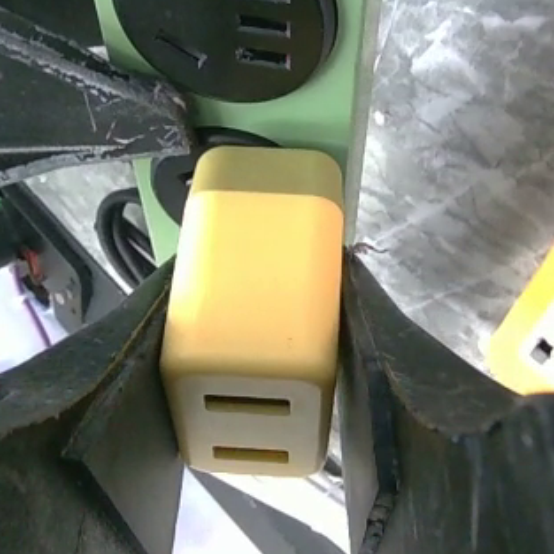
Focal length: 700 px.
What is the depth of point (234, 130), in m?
0.130
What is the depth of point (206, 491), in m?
0.516
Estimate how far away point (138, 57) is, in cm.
12.3
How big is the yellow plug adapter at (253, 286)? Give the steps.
Physical size ≈ 5.6 cm
Opposite edges: (241, 473), (262, 147)
Size in the image = √((262 − 241)² + (473 − 147)²) = 327 px
